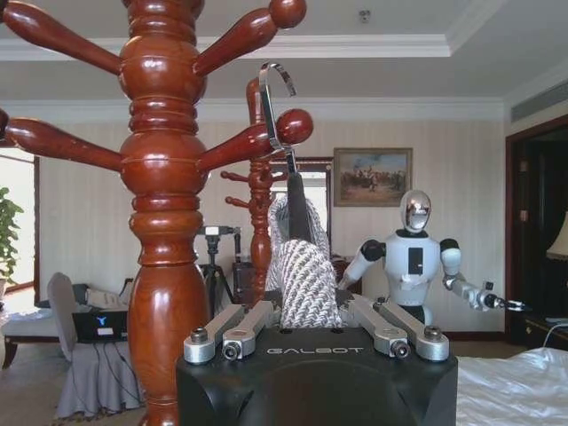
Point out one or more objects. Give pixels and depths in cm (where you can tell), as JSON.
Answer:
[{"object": "wire hook", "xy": [267, 101]}, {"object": "reddish wooden coat stand", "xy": [164, 177], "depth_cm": 32.8}, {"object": "knitted collar", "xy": [306, 284]}]

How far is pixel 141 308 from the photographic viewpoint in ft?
1.079

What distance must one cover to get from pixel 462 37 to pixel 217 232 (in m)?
2.112

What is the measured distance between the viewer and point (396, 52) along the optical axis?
2591mm

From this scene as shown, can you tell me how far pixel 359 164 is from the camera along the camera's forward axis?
11.748 ft

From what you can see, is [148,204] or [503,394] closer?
[148,204]

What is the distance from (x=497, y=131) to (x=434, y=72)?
119.2 cm

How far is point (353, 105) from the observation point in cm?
359.5

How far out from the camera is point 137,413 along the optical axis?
7.506ft

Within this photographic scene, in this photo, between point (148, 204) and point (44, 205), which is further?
point (44, 205)

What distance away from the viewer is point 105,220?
3641mm

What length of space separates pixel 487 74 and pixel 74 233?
423.7 centimetres

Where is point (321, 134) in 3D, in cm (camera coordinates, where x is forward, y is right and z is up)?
(360.3, 36.6, 86.3)

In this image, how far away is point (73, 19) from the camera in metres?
2.307

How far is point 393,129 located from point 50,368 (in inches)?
150.54

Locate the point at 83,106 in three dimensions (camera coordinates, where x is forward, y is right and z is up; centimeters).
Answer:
(361.0, -210.6, 116.0)

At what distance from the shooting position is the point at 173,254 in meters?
0.342

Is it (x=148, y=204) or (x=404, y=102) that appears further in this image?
(x=404, y=102)
